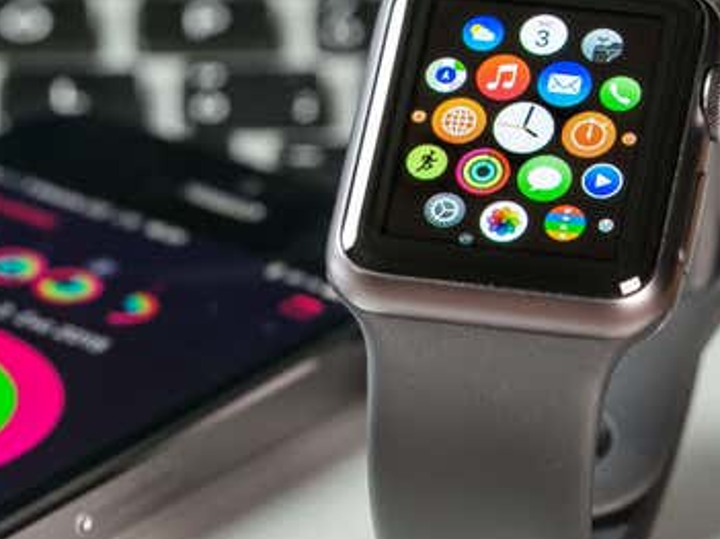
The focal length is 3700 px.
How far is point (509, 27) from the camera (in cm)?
36.3
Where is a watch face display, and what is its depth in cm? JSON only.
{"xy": [532, 130], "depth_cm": 35.9}
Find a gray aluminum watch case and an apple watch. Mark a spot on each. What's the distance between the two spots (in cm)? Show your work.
Gray aluminum watch case: at (495, 298), depth ≈ 34.7 cm
Apple watch: at (538, 259), depth ≈ 35.0 cm
Offset across the image ≈ 0.6 cm
Depth offset = 35.0 − 34.7 = 0.3 cm
Straight-line distance = √(offset across the image² + depth offset²) = √(0.6² + 0.3²) = 0.7 cm
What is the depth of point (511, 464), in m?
0.358
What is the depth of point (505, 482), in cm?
35.9
